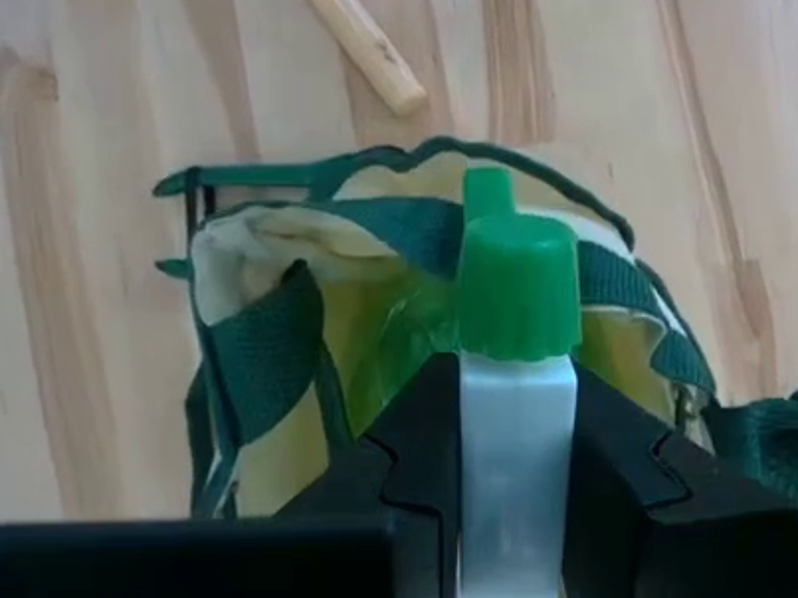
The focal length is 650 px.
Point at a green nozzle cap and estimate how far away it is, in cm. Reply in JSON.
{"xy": [519, 258], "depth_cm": 8.3}
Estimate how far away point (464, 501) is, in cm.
8.6
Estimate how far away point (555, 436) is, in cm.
8.3
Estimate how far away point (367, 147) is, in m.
0.277
